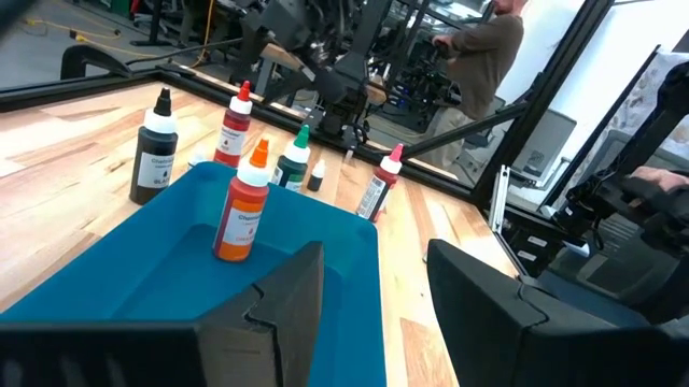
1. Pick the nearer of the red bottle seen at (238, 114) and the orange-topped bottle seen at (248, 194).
The orange-topped bottle, by the look of it.
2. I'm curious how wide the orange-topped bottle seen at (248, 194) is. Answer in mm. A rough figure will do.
32 millimetres or so.
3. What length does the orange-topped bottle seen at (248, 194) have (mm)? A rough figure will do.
Maybe 118 millimetres.
